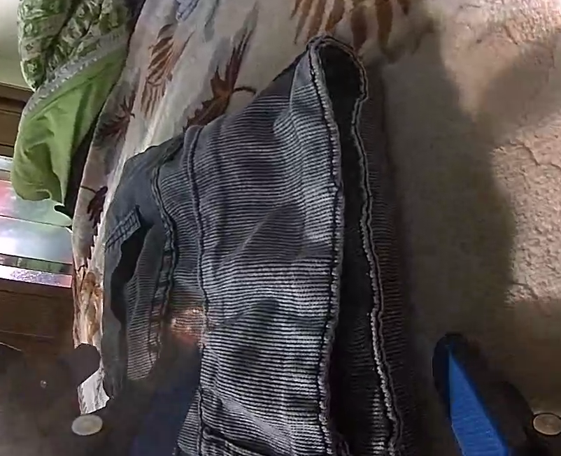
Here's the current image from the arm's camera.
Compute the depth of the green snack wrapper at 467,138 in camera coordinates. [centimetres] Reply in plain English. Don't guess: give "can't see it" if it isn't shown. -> can't see it
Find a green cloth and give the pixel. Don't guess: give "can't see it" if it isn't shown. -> 56,23
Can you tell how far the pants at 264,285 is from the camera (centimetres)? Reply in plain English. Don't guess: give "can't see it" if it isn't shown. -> About 14.0 cm from the camera.
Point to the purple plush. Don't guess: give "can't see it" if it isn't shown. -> can't see it
